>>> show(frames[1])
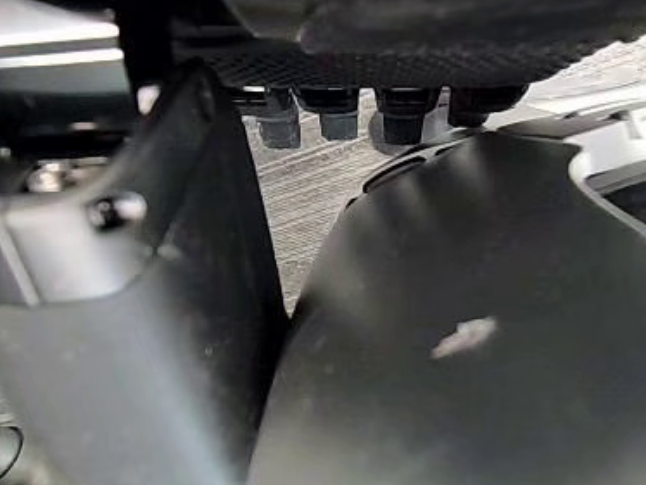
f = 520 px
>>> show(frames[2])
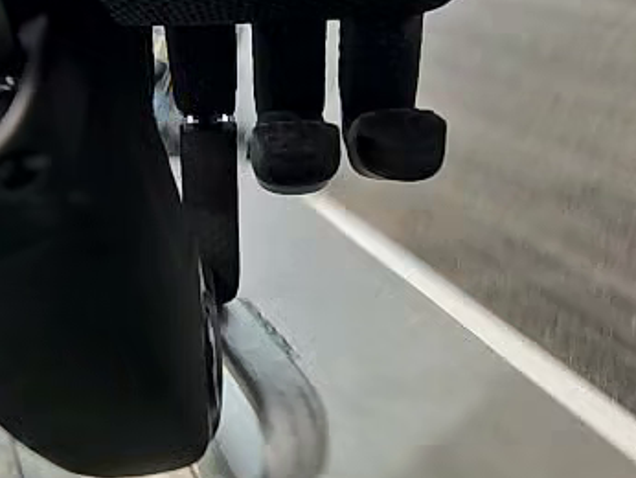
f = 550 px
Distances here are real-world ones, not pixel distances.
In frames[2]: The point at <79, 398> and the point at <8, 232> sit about 27 mm from each other.
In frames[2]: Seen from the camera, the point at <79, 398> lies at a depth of 67 mm.
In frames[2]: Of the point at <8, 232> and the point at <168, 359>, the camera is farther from the point at <168, 359>.
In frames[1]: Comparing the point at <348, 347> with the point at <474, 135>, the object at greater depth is the point at <474, 135>.
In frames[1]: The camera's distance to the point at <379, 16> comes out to 54 mm.
